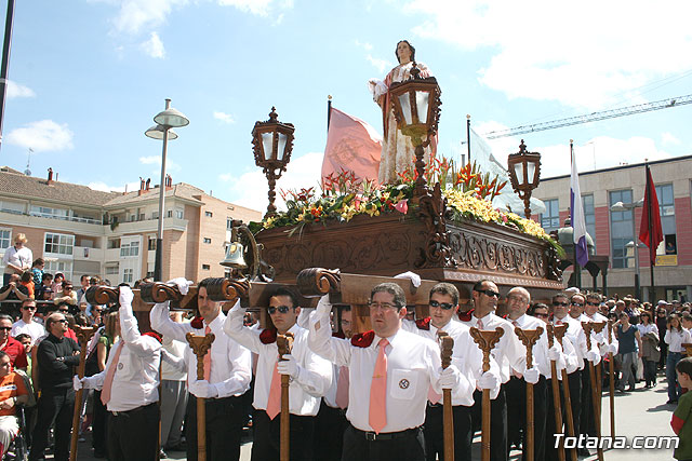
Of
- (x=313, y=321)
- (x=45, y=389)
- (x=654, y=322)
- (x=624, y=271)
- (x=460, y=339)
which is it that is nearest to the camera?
(x=313, y=321)

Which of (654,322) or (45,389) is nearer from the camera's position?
(45,389)

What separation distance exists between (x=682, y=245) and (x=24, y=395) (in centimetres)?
4353

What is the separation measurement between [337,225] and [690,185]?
40648 millimetres

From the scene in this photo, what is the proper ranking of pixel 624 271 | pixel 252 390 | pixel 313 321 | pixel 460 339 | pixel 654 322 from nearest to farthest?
pixel 313 321 → pixel 460 339 → pixel 252 390 → pixel 654 322 → pixel 624 271

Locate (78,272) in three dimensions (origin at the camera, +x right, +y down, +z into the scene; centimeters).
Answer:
(-2284, 360, 4753)

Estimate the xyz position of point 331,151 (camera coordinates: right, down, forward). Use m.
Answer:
(-0.26, -1.39, 9.83)

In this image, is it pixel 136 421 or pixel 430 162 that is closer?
pixel 136 421

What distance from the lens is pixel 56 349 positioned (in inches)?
273

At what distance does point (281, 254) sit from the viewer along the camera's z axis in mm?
7449

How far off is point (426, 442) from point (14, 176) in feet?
170

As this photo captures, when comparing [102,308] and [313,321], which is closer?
[313,321]

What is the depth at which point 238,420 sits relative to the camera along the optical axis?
4.81 meters

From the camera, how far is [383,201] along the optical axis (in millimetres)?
6566

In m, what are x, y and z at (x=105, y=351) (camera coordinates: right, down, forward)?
(-3.38, 1.70, 7.82)

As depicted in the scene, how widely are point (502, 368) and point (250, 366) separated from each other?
2347mm

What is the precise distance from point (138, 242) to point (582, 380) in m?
43.9

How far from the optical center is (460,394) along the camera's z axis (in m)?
3.94

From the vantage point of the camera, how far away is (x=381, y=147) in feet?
32.2

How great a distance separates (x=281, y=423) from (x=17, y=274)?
8.42 metres

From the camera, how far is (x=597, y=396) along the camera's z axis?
24.6 feet

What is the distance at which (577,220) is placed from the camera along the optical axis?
13.3 metres

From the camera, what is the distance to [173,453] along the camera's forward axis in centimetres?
776
